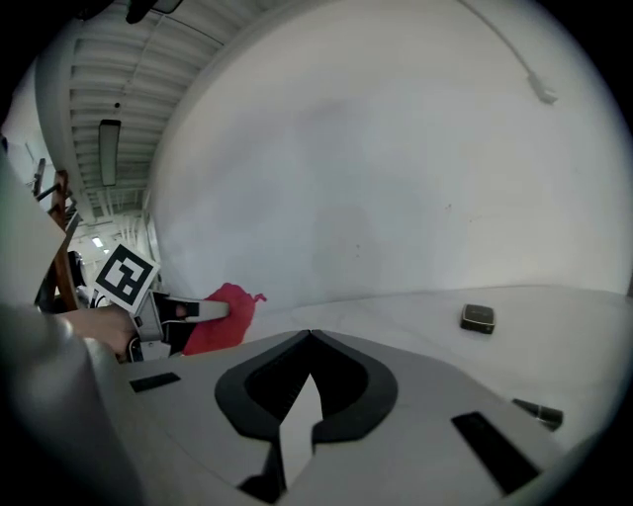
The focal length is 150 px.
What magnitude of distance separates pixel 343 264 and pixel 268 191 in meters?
0.338

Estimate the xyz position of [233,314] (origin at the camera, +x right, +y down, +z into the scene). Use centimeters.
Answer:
(-13.4, 9.8, 21.8)

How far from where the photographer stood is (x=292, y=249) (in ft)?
1.566

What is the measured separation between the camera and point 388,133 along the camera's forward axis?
0.934 feet

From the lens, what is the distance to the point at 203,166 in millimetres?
581

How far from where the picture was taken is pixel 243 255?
58.3 cm

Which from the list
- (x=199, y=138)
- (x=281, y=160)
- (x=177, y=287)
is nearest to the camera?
(x=281, y=160)

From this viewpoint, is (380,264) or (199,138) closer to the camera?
(380,264)

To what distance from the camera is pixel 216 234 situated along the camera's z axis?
2.092 ft

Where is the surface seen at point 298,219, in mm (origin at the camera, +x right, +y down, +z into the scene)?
(-52, -107, 443)

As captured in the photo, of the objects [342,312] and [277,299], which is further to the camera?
[277,299]

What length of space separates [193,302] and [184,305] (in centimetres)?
1.2

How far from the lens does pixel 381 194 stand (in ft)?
1.102

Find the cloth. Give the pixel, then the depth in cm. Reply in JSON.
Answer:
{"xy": [225, 322], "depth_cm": 20.2}

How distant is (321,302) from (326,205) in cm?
30.9

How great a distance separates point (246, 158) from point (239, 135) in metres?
0.117

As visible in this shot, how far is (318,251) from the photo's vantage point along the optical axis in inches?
17.42

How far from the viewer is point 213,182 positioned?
56.8 centimetres
